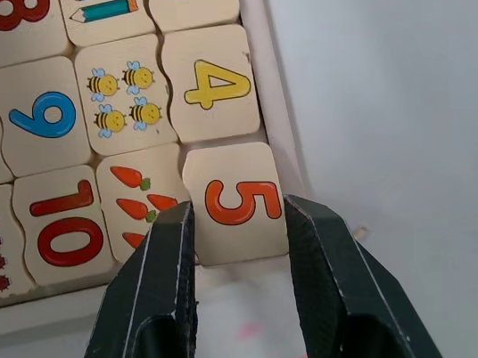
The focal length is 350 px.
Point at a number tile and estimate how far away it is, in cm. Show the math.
Location: (232, 181)
Opposite edges: (226, 146), (244, 260)
Apparent size = √((244 - 226)² + (260 - 146)²) = 115 px
Real size ≈ 3.5 cm
Distance from the camera = focal length · real size / apparent size = 350 · 3.5 / 115 = 10.7 cm
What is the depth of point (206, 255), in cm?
10.4
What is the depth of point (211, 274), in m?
0.12
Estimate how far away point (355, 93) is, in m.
0.12
